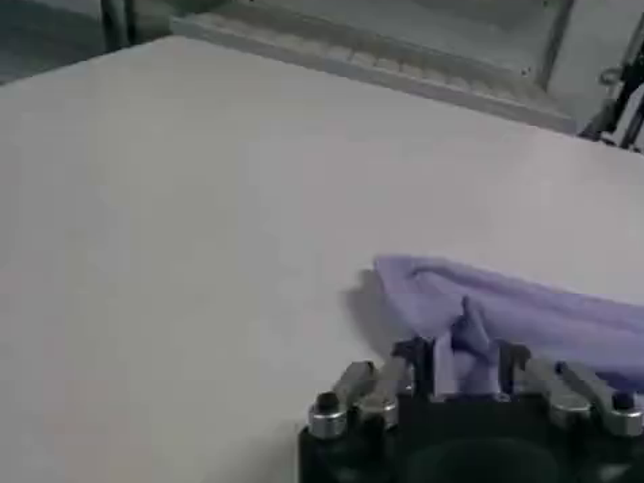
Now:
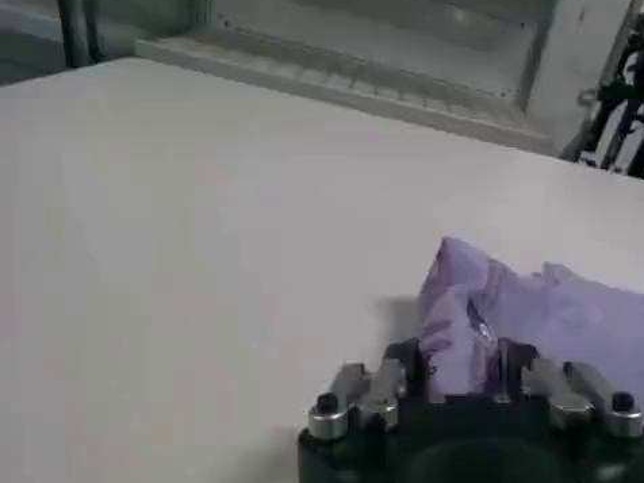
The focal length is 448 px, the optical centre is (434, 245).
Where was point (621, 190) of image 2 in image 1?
[641, 171]
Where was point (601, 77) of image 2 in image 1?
[624, 56]
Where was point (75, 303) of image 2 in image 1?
[173, 258]
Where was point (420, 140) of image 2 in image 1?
[448, 118]
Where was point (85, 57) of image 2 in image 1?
[124, 35]
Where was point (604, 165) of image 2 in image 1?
[623, 145]
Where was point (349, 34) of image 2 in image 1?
[373, 10]
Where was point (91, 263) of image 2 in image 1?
[179, 225]
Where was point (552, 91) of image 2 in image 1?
[573, 70]
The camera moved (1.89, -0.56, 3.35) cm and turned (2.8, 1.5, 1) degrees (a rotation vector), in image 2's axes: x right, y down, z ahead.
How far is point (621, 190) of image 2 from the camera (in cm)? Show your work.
Match in image 1: (641, 171)
Lens distortion: small
Without the rotation = (641, 171) rotated by (-2.8, -1.5, -1) degrees = (624, 191)
Parallax in x = 624 - 621 = 3 px, too small to triangulate
Depth ~ 61.1 cm
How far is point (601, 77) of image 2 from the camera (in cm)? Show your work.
Match in image 1: (624, 56)
Lens distortion: small
Without the rotation = (624, 56) rotated by (-2.8, -1.5, -1) degrees = (604, 80)
Parallax in x = 604 - 601 = 3 px, too small to triangulate
Depth ~ 90.8 cm
